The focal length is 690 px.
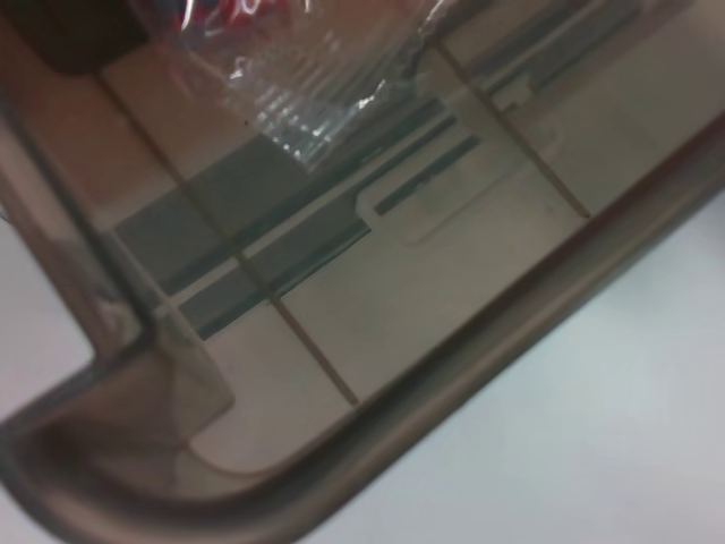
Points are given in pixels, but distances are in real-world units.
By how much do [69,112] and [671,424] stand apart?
0.33m

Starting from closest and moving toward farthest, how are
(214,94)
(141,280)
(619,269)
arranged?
1. (619,269)
2. (214,94)
3. (141,280)

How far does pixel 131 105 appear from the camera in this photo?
0.15 metres

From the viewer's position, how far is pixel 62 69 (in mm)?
151

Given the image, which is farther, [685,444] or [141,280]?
[685,444]

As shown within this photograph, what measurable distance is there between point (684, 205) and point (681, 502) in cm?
33.9

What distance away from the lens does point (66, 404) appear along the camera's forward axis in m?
0.06

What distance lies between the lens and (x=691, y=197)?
2.87 inches

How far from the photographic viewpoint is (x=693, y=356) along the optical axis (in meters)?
0.37

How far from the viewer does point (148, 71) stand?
0.15 metres

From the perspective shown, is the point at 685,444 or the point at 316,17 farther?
the point at 685,444

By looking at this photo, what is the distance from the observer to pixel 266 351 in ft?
0.48

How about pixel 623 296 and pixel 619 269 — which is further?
pixel 623 296

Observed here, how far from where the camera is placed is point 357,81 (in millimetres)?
104

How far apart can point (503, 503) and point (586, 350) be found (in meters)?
0.09

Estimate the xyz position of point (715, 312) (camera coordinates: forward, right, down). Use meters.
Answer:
(0.375, 0.189, 0.017)

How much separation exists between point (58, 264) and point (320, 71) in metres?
0.05

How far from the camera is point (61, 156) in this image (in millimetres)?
149

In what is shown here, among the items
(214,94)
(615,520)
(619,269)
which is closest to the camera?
(619,269)

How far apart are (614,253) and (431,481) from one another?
303 mm

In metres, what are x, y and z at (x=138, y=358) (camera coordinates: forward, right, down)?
(0.064, -0.020, 0.007)

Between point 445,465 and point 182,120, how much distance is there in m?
0.26

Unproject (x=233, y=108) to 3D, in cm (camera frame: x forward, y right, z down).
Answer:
(9.9, -1.8, -2.4)
